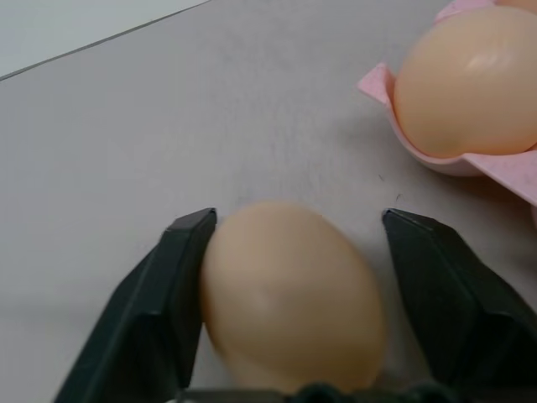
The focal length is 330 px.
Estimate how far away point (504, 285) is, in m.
0.064
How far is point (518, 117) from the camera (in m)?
0.070
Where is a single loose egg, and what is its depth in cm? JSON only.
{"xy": [291, 294], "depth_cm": 6.8}
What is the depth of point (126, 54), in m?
0.151
